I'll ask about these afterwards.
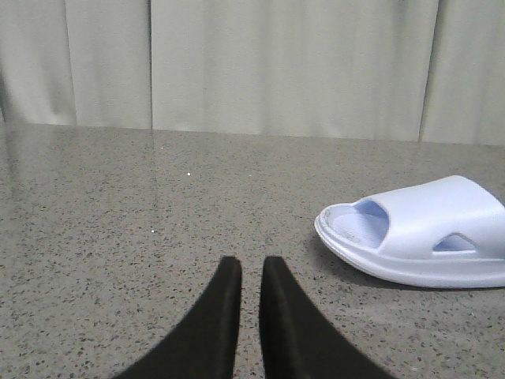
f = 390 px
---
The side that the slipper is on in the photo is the right.
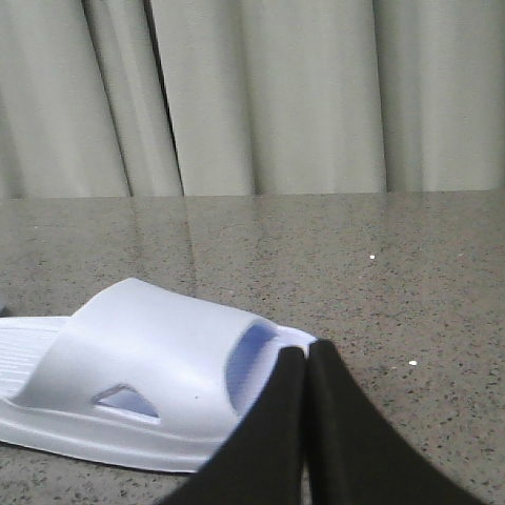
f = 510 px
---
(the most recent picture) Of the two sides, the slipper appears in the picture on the left.
